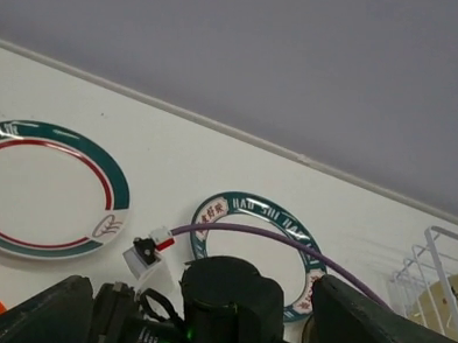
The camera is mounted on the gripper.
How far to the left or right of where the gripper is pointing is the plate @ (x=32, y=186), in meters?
0.204 meters left.
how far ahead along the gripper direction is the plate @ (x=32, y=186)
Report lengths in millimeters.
Roughly 282 millimeters.
